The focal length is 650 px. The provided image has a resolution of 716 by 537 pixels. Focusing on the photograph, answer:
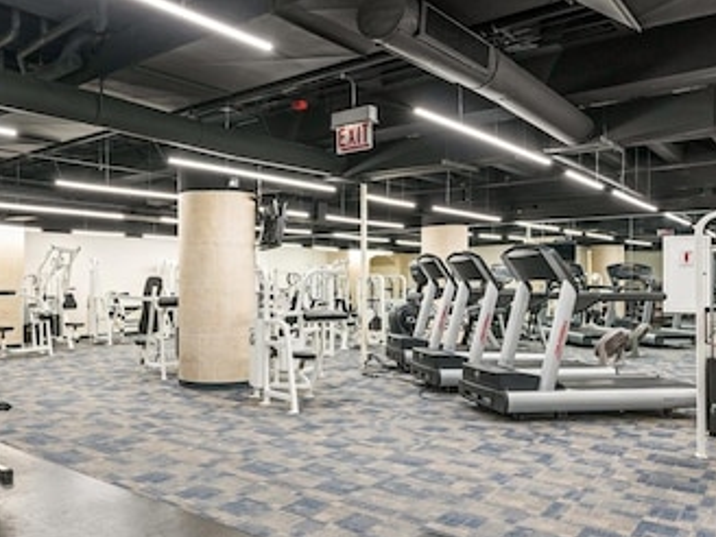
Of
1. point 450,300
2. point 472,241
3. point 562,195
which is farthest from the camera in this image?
point 472,241

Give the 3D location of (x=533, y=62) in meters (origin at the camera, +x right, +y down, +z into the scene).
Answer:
(1.68, -2.06, 6.90)

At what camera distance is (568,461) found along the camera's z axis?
5.55 meters

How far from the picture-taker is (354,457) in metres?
5.36

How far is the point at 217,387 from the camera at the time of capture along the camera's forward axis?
8316 millimetres

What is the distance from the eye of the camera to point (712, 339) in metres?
5.89

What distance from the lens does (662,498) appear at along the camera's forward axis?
469cm

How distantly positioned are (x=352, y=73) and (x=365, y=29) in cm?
225

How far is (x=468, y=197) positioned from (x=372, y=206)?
2.16 meters

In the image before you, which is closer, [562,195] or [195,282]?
[195,282]

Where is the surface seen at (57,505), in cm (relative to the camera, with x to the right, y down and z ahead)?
(-188, 149, 378)

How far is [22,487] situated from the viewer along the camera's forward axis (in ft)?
13.3

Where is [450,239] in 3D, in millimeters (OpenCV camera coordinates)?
(1978, -672, 15369)

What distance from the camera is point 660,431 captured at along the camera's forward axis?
22.7 ft

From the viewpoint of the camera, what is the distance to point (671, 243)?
8.10 meters

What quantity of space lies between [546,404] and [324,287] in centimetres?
678

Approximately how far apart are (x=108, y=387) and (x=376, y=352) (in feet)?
19.5

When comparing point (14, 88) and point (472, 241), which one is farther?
point (472, 241)

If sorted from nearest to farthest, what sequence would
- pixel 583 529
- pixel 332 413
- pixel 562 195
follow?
pixel 583 529 < pixel 332 413 < pixel 562 195

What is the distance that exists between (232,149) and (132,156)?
3941mm

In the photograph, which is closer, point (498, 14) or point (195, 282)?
point (498, 14)

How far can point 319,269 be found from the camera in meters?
13.1

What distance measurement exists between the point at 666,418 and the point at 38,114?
23.3 ft
